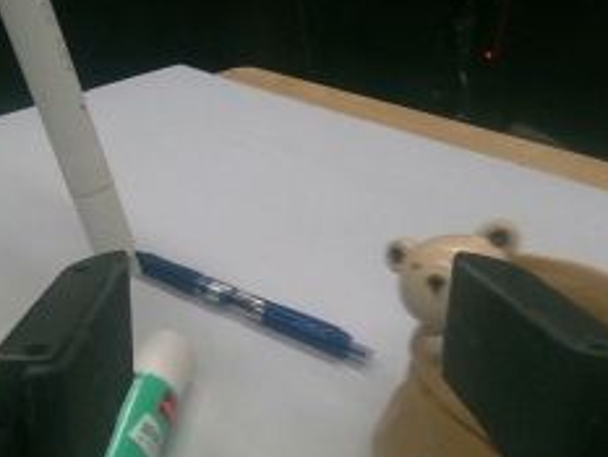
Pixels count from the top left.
The camera sees the blue pen @ (251, 299) at a depth of 27.5 cm.
The surface at (322, 364) has a depth from the camera of 25.4 cm.
The surface at (405, 233) lies at roughly 35.1 cm from the camera.
The camera sees the surface at (549, 186) at a depth of 40.7 cm.
Seen from the camera, the surface at (497, 157) lies at a depth of 48.7 cm.
